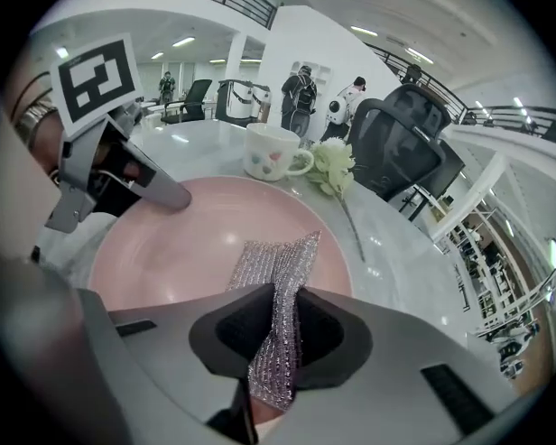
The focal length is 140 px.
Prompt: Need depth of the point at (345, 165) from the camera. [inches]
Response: 11.2

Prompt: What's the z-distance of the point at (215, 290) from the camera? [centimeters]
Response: 12.0

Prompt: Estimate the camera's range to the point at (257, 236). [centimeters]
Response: 16.9

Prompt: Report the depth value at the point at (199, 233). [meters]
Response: 0.151

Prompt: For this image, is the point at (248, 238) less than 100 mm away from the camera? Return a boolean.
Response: false

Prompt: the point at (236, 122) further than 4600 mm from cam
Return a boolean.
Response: false

